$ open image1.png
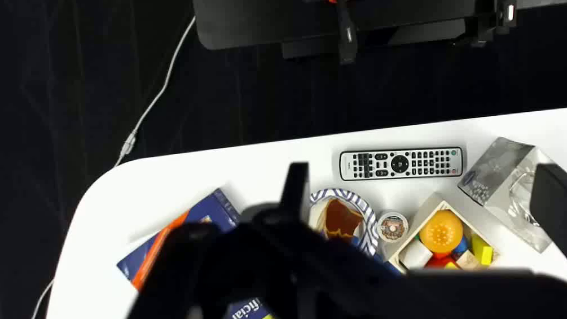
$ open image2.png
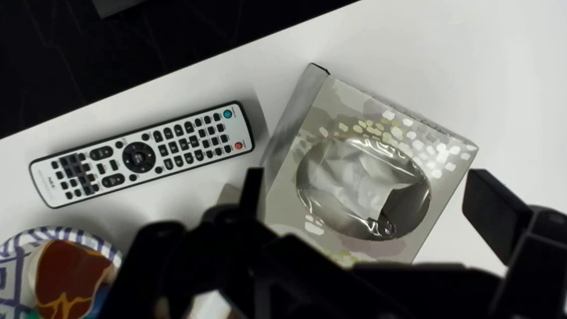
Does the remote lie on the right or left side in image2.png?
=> left
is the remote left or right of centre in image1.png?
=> right
